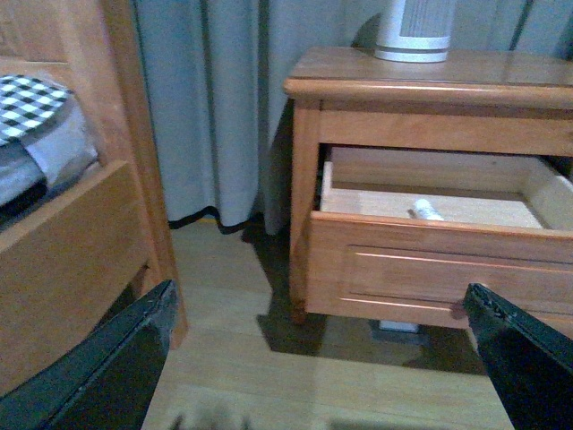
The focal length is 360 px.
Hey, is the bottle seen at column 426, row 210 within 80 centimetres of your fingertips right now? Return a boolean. true
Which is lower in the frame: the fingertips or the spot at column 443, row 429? the spot at column 443, row 429
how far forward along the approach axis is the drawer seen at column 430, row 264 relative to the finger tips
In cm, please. roughly 24.1 centimetres
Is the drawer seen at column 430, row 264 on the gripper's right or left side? right
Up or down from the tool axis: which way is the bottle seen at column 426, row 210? down
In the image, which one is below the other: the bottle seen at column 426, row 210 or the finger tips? the finger tips
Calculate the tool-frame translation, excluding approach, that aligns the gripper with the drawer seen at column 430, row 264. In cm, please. right 15.2 centimetres and down 17.2 centimetres
